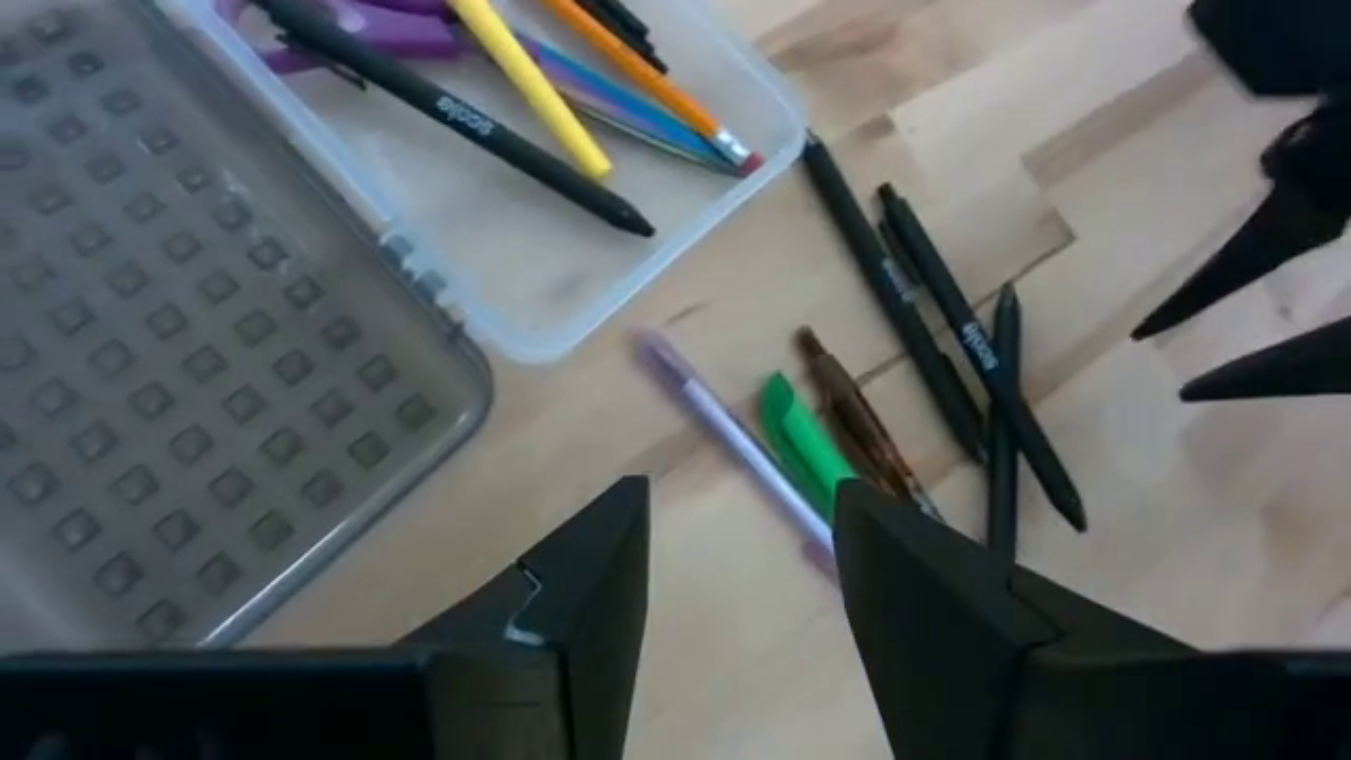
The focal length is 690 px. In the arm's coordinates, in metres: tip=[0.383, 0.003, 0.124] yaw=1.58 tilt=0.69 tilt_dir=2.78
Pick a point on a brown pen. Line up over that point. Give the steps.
Brown pen: at (870, 444)
Spot straight below the gripper: (610, 548)
Gap right in the image ≈ 0.087 m
Gap up in the image ≈ 0.035 m
Image right, in the arm's axes = (cos(yaw), sin(yaw)) = (cos(1.58), sin(1.58)) = (-0.009, 1.000)
Image up, in the arm's axes = (-sin(yaw), cos(yaw)) = (-1.000, -0.009)
Move = gap right * image right + gap up * image up = 0.087 * (-0.009, 1.000) + 0.035 * (-1.000, -0.009) = (-0.036, 0.087) m
Goal = tip + move = (0.383, 0.003) + (-0.036, 0.087) = (0.347, 0.090) m
Length of the move = sqrt((-0.036)^2 + 0.087^2) = 0.094 m
Already lined up (within 0.02 m)? 0.094 >= 0.02, so no
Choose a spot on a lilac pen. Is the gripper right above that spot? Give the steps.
Lilac pen: at (672, 370)
Spot straight below the gripper: (610, 548)
Gap right in the image ≈ 0.019 m
Gap up in the image ≈ 0.058 m
Image right, in the arm's axes = (cos(yaw), sin(yaw)) = (cos(1.58), sin(1.58)) = (-0.009, 1.000)
Image up, in the arm's axes = (-sin(yaw), cos(yaw)) = (-1.000, -0.009)
Move = gap right * image right + gap up * image up = 0.019 * (-0.009, 1.000) + 0.058 * (-1.000, -0.009) = (-0.058, 0.018) m
Goal = tip + move = (0.383, 0.003) + (-0.058, 0.018) = (0.325, 0.021) m
Length of the move = sqrt((-0.058)^2 + 0.018^2) = 0.061 m
Lined up (within 0.02 m)? 0.061 >= 0.02, so no
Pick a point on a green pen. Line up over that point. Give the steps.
Green pen: at (805, 446)
Spot straight below the gripper: (610, 548)
Gap right in the image ≈ 0.062 m
Gap up in the image ≈ 0.032 m
Image right, in the arm's axes = (cos(yaw), sin(yaw)) = (cos(1.58), sin(1.58)) = (-0.009, 1.000)
Image up, in the arm's axes = (-sin(yaw), cos(yaw)) = (-1.000, -0.009)
Move = gap right * image right + gap up * image up = 0.062 * (-0.009, 1.000) + 0.032 * (-1.000, -0.009) = (-0.033, 0.062) m
Goal = tip + move = (0.383, 0.003) + (-0.033, 0.062) = (0.350, 0.065) m
Length of the move = sqrt((-0.033)^2 + 0.062^2) = 0.070 m
Already lined up (within 0.02 m)? 0.070 >= 0.02, so no
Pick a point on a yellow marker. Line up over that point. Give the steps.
Yellow marker: at (533, 77)
Spot straight below the gripper: (610, 548)
Gap right in the image ≈ -0.035 m
Gap up in the image ≈ 0.152 m
Image right, in the arm's axes = (cos(yaw), sin(yaw)) = (cos(1.58), sin(1.58)) = (-0.009, 1.000)
Image up, in the arm's axes = (-sin(yaw), cos(yaw)) = (-1.000, -0.009)
Move = gap right * image right + gap up * image up = -0.035 * (-0.009, 1.000) + 0.152 * (-1.000, -0.009) = (-0.152, -0.036) m
Goal = tip + move = (0.383, 0.003) + (-0.152, -0.036) = (0.231, -0.033) m
Length of the move = sqrt((-0.152)^2 + (-0.036)^2) = 0.156 m
Already lined up (within 0.02 m)? 0.156 >= 0.02, so no
